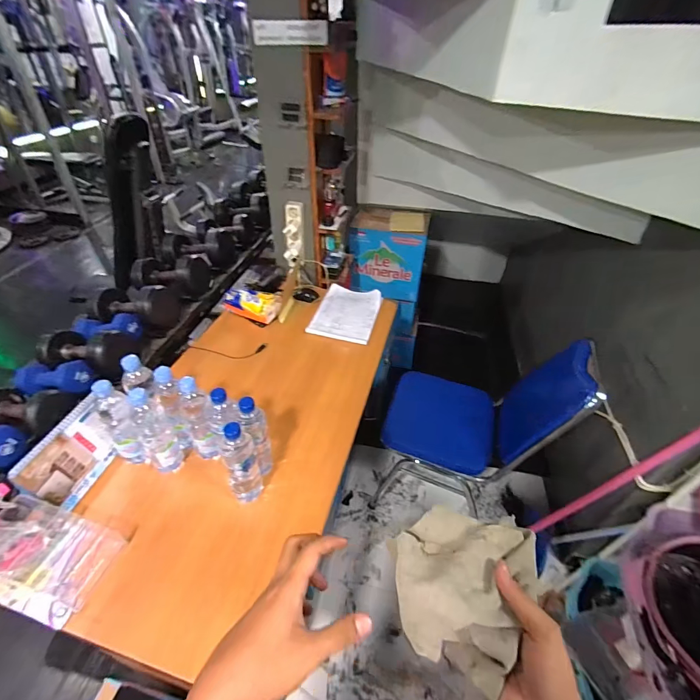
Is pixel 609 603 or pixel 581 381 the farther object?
pixel 581 381

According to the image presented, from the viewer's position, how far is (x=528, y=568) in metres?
0.365

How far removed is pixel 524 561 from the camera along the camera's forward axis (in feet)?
1.208

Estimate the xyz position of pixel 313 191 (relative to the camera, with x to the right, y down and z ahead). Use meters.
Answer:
(-0.139, -0.609, 1.445)

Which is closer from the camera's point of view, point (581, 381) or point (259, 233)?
point (581, 381)

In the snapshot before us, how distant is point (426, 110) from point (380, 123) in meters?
0.288

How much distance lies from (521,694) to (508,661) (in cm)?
3.0

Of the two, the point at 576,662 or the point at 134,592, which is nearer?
the point at 134,592

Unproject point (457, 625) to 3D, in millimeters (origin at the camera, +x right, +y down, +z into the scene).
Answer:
(95, 243, 331)

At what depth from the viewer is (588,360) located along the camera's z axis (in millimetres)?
1216

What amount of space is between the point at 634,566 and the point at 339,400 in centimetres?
74.9

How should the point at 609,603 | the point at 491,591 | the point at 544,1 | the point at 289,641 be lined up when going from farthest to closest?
1. the point at 609,603
2. the point at 544,1
3. the point at 491,591
4. the point at 289,641

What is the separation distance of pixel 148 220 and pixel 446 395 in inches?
69.05

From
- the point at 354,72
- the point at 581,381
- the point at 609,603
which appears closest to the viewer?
the point at 609,603

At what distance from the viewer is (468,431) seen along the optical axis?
4.472ft

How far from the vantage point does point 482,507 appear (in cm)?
177.4

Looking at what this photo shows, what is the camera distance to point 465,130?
151.9cm

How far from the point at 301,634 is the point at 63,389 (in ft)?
3.126

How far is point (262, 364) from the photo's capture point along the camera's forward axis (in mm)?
1214

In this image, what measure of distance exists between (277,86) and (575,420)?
4.623ft

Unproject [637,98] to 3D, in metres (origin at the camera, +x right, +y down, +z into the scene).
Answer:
(0.562, -0.492, 0.735)

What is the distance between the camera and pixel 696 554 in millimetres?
813

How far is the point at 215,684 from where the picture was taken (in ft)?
0.951
